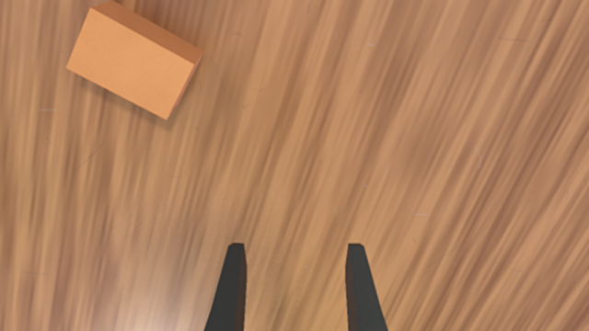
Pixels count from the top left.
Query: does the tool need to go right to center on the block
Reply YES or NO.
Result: NO
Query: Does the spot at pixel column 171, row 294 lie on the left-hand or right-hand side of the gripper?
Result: Looks like left.
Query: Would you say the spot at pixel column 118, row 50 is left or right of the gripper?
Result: I'm going with left.
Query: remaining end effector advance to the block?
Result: Looks like 10.3 cm.
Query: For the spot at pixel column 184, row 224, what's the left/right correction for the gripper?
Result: From here, 5.9 cm to the left.
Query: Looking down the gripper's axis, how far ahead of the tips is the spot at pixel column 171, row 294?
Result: Approx. 7.0 cm.
